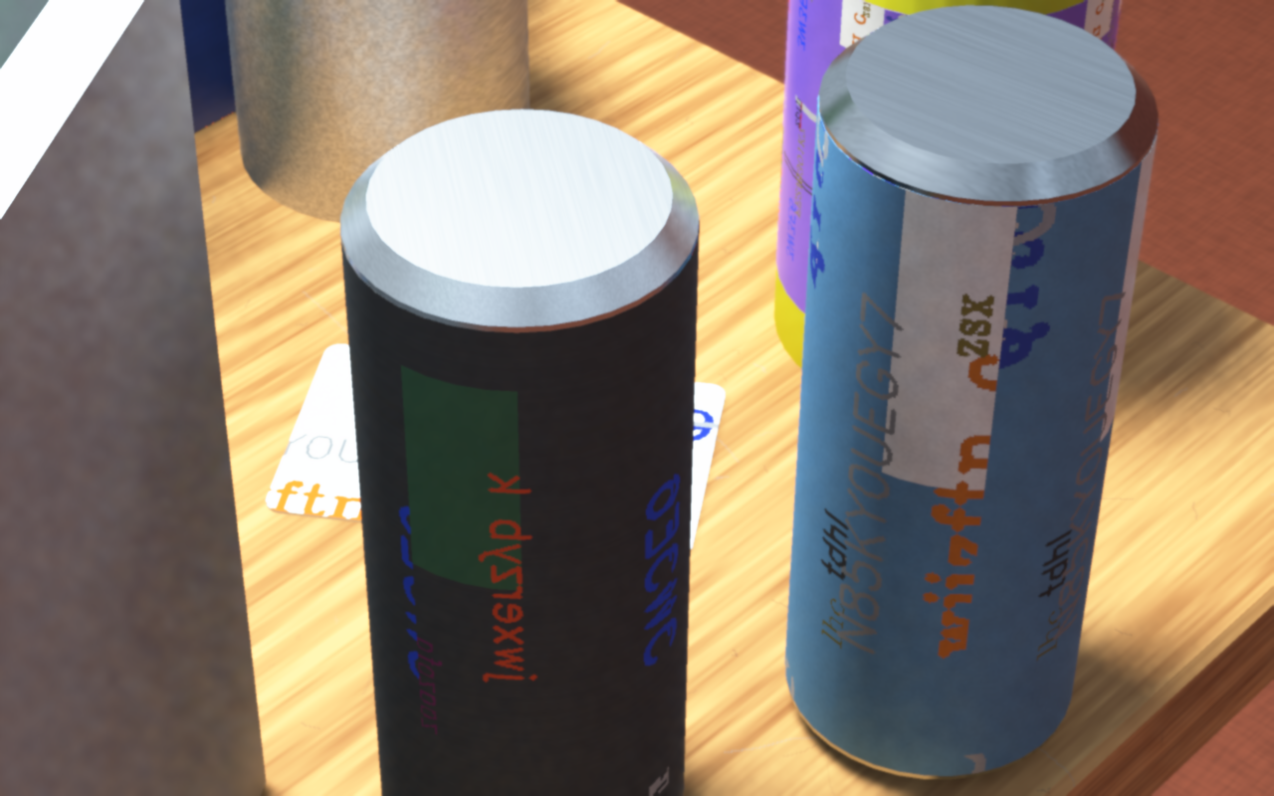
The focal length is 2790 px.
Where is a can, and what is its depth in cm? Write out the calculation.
Location: (525, 455)
Edge pixels: (356, 452), (693, 452)
Size in the image = 693 − 356 = 337 px
Actual size ≈ 5.2 cm
Distance = focal length × actual size ÷ size in the image = 2790 × 5.2 ÷ 337 = 43.1 cm
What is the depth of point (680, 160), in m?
0.652
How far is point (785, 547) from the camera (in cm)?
54.9
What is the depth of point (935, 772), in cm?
49.5
